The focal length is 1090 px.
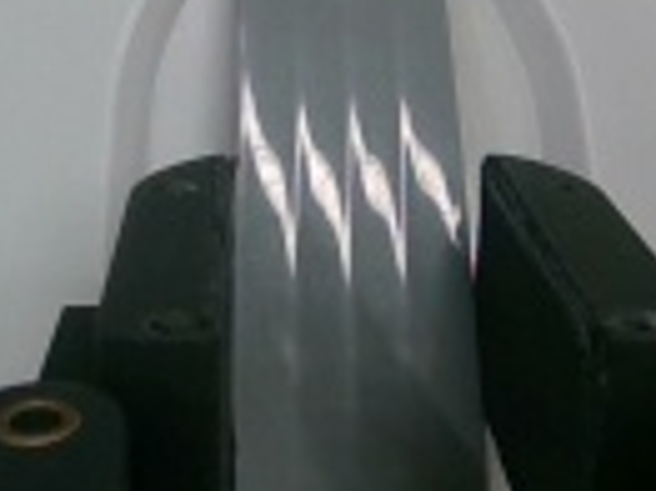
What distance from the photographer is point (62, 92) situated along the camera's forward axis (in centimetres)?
13.8

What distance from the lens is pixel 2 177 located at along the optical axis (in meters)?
0.132

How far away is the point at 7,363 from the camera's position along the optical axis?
0.119 metres

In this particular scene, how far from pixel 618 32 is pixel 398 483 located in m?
0.079

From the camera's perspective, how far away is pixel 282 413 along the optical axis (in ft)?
0.314

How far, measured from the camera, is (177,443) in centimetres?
7.4

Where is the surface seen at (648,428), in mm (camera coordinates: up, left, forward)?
(-12, -21, 73)

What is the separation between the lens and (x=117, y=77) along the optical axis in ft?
0.457

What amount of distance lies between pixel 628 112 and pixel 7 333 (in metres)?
0.081

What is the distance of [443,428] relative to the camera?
0.096 meters

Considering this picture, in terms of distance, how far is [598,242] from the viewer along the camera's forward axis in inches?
3.34

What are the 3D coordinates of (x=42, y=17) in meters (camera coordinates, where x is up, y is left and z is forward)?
(0.031, 0.039, 0.144)

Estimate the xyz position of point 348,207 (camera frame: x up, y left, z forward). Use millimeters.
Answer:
(4, -2, 107)

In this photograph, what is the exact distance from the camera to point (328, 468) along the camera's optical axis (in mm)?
94
